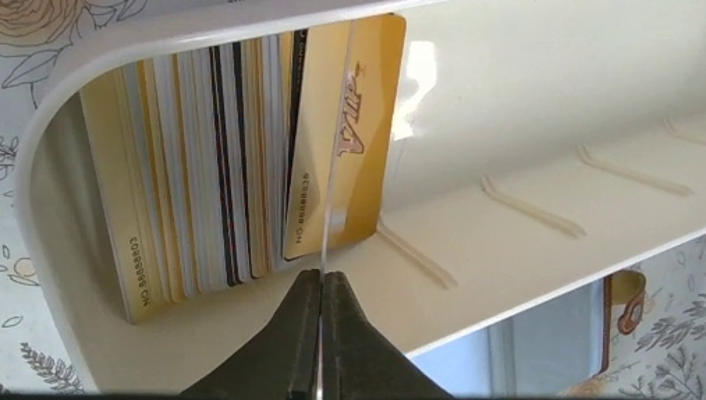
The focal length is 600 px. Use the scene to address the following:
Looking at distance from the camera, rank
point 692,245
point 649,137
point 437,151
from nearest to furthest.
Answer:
point 437,151 < point 649,137 < point 692,245

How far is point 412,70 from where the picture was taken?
0.234m

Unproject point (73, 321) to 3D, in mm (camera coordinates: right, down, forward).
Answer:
(-68, 29, 142)

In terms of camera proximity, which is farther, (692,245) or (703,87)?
(692,245)

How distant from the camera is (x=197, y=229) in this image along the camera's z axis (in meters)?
0.189

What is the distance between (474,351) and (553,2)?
0.531ft

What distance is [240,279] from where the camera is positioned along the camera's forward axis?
202mm

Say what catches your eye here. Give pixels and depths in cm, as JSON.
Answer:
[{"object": "white tray", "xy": [574, 16], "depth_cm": 25.7}, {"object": "thin card", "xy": [329, 141], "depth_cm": 20.4}]

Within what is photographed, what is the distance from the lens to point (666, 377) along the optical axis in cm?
39.1

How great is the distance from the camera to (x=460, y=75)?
243 mm

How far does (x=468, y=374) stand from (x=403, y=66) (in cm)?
15.5

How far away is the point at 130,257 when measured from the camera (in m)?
0.181

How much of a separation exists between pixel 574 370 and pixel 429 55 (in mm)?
196

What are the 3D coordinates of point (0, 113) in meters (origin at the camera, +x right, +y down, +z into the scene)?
(-0.109, -0.027, 0.180)

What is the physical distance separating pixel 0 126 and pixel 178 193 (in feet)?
0.197

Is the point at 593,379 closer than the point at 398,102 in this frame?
No

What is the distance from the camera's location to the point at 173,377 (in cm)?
16.7

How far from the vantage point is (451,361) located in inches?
11.28
